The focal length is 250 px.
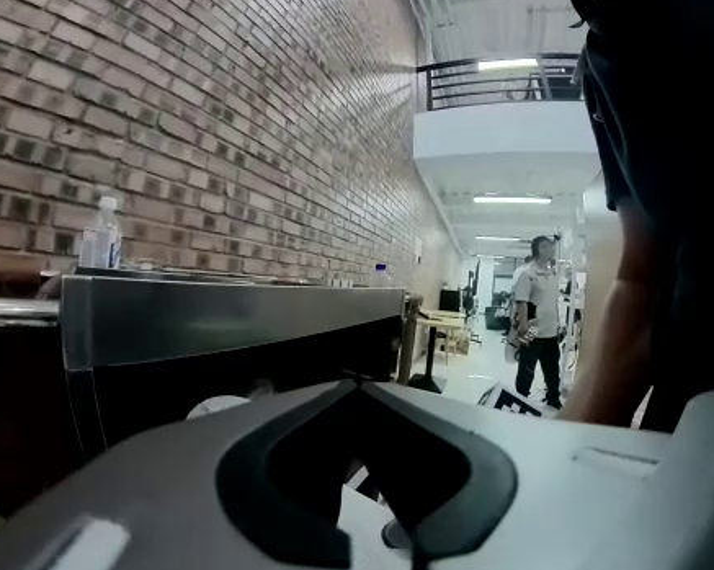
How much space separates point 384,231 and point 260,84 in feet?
4.54

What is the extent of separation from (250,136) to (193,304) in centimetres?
78.2

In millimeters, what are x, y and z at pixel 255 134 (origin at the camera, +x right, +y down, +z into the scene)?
(-370, -542, 762)

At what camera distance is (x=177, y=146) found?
534mm

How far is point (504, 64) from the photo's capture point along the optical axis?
2.10 m

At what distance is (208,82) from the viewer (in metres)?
0.55

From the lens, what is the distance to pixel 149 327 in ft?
0.62

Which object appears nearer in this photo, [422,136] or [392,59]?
[392,59]

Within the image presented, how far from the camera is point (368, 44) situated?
1377 mm

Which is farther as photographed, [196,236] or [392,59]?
[392,59]

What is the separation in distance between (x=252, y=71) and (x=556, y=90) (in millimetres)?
3192

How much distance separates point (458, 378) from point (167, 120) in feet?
11.25

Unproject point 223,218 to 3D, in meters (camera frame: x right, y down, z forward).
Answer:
(-0.430, -0.210, 0.713)

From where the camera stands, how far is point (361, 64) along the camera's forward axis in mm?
1335

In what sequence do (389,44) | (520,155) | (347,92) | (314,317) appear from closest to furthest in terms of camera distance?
(314,317) → (347,92) → (389,44) → (520,155)

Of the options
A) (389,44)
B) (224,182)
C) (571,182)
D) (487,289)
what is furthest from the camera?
(487,289)

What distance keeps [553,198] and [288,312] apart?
4277 mm

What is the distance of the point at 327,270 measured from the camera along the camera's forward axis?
4.196ft

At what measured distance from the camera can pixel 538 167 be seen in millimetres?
2195

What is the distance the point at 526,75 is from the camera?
2.02m

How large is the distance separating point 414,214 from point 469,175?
95.8 centimetres

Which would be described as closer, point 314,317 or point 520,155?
point 314,317

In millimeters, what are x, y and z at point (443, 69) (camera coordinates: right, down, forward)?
(1140, -2774, 2420)
